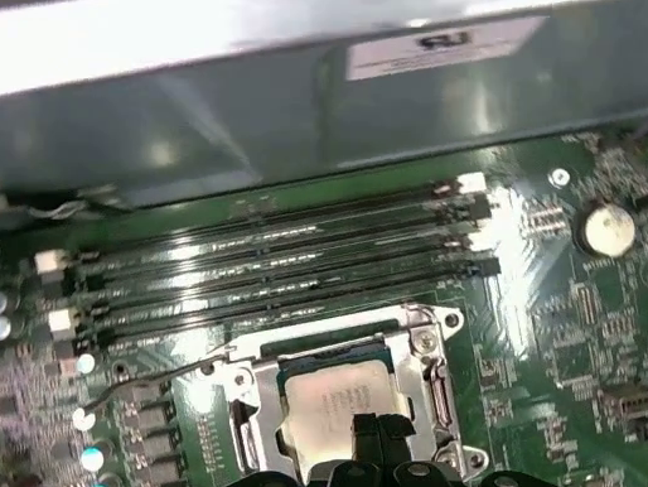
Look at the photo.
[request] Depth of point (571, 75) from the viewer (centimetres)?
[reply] roughly 11.2 centimetres
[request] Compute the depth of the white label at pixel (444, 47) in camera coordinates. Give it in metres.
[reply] roughly 0.080 metres
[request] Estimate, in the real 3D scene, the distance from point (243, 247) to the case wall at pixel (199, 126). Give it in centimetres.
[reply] roughly 8.6 centimetres
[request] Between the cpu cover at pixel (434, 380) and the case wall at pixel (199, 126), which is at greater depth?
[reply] the cpu cover
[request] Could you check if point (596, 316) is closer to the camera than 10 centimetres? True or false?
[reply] false
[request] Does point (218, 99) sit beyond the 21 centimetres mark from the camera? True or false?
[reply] false
